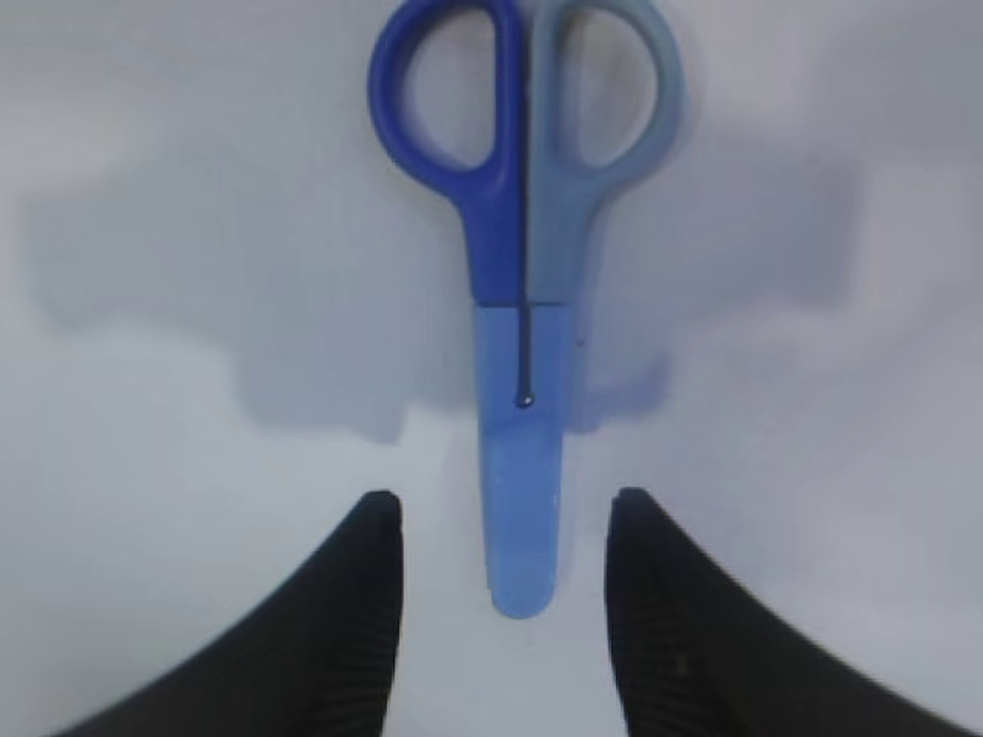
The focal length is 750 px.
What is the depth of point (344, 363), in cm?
14.9
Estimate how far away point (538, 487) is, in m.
0.151
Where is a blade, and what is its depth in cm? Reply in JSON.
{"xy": [519, 438], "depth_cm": 14.7}
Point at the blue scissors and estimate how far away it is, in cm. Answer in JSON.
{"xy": [530, 200], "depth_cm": 13.6}
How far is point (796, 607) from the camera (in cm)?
16.9
